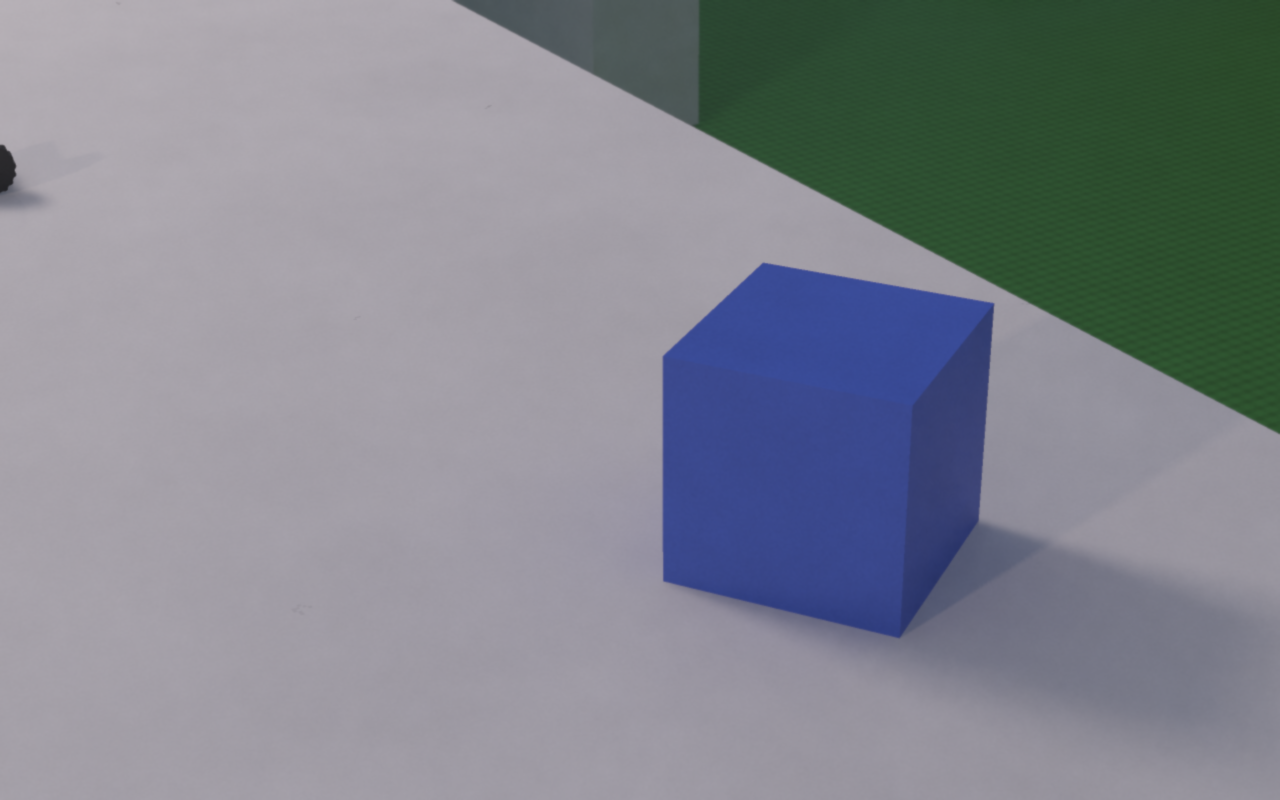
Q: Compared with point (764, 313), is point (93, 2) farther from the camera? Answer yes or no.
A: Yes.
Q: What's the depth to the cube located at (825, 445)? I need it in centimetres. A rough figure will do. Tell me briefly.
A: Measured from the camera, the cube located at (825, 445) is 37cm away.
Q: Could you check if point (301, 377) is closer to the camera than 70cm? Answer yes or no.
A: Yes.
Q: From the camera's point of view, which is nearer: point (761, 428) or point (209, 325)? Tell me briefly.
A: Out of point (761, 428) and point (209, 325), closest to the camera is point (761, 428).
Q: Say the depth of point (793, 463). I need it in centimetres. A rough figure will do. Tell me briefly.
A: The z-distance from the camera to point (793, 463) is 37cm.
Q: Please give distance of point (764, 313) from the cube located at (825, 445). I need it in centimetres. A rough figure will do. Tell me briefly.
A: Measured in 3D, the distance from point (764, 313) to the cube located at (825, 445) is 3cm.
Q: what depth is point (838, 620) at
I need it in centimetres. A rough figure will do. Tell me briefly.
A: Point (838, 620) is at a depth of 38cm.
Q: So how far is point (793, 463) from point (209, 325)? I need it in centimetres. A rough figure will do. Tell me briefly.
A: The distance of point (793, 463) from point (209, 325) is about 18cm.
